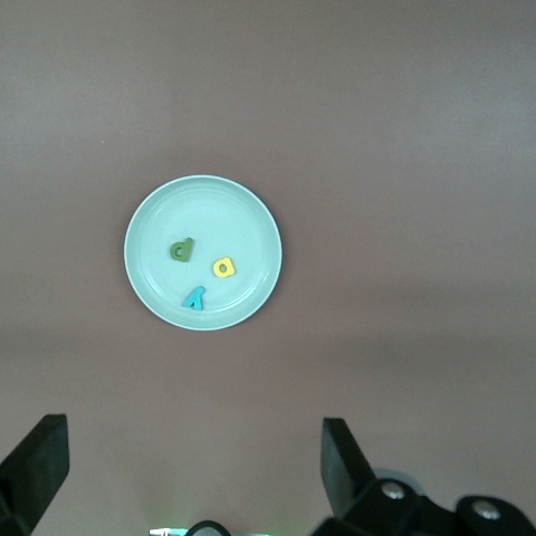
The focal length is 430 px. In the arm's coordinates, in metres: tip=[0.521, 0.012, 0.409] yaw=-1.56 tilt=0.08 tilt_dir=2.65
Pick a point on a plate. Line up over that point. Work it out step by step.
Plate: at (208, 209)
Where the gripper would land: (228, 257)
Gap right in the picture ≈ -0.025 m
Gap up in the picture ≈ 0.063 m
Picture right, in the arm's axes = (cos(yaw), sin(yaw)) = (cos(-1.56), sin(-1.56)) = (0.011, -1.000)
Picture up, in the arm's axes = (-sin(yaw), cos(yaw)) = (1.000, 0.011)
Move = gap right × picture right + gap up × picture up = -0.025 × (0.011, -1.000) + 0.063 × (1.000, 0.011) = (0.063, 0.026) m
New position = tip + move = (0.521, 0.012) + (0.063, 0.026) = (0.584, 0.038) m
Distance to move = √(0.063² + 0.026²) = 0.068 m
Lined up already (within 0.02 m)? 0.068 ≥ 0.02, so no
